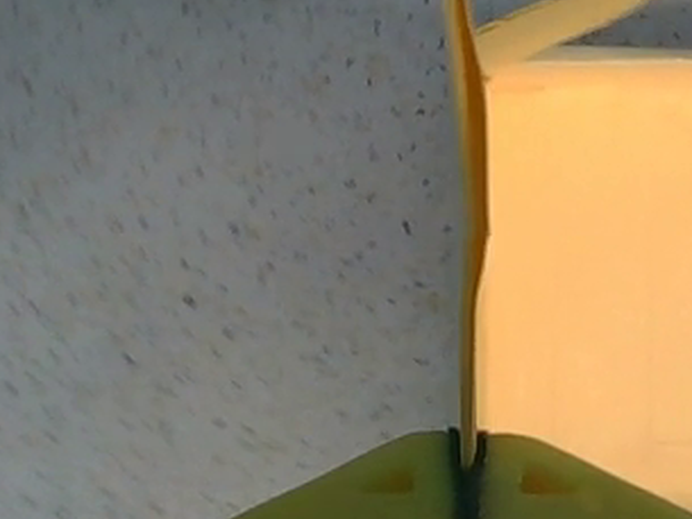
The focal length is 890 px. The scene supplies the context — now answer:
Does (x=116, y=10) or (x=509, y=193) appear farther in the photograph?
(x=116, y=10)

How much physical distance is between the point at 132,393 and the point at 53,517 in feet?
0.163

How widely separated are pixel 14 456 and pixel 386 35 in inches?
7.16

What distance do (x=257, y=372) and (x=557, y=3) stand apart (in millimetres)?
147

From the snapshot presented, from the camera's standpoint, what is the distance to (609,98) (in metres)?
0.245

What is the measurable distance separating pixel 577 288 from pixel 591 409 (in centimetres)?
3.6

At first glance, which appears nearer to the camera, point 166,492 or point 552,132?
point 552,132

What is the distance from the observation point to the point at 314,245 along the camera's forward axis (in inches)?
10.99

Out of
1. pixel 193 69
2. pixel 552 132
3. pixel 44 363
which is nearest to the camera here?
pixel 552 132

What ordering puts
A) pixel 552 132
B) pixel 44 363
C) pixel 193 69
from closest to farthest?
pixel 552 132 → pixel 193 69 → pixel 44 363

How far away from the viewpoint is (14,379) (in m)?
0.305

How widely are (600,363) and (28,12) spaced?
21.0cm

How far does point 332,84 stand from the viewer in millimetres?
271

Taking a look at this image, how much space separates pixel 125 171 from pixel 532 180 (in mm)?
128

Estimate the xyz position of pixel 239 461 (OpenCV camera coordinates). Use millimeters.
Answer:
(-32, 63, 293)

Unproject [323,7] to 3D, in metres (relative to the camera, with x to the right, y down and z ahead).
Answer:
(-0.007, -0.078, 0.269)

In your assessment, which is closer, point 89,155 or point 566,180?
point 566,180

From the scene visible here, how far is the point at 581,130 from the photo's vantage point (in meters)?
0.248

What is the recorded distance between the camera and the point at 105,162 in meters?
0.290

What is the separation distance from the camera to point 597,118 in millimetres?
247

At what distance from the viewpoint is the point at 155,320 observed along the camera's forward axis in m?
0.293

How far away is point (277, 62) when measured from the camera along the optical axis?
0.274 meters

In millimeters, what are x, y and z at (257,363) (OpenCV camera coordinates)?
(-27, 32, 288)
